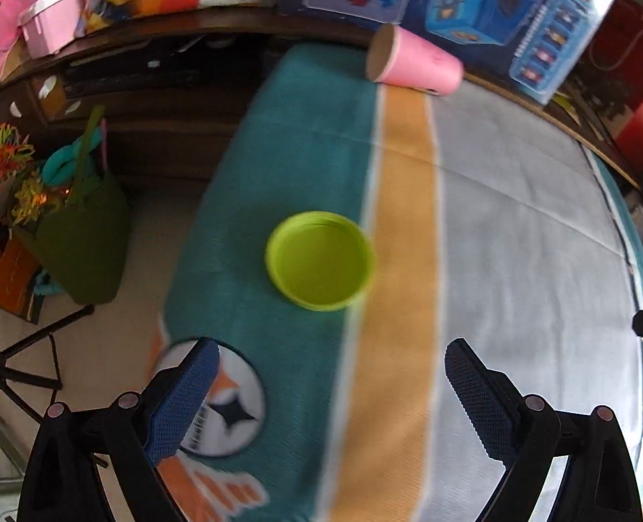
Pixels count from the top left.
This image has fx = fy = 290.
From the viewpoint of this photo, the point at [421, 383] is 6 in away.
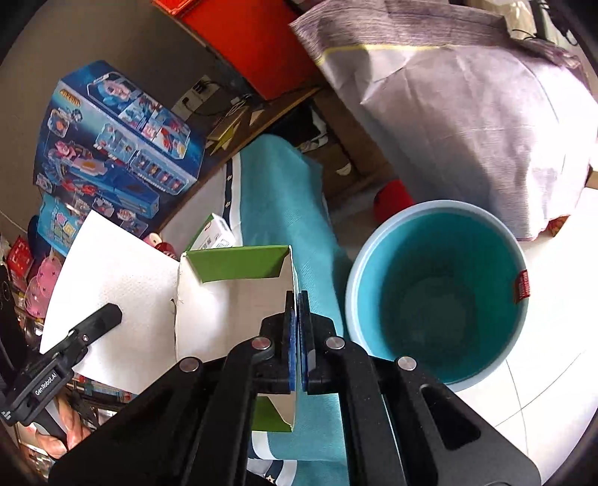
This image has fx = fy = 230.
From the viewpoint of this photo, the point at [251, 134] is 20 in away.
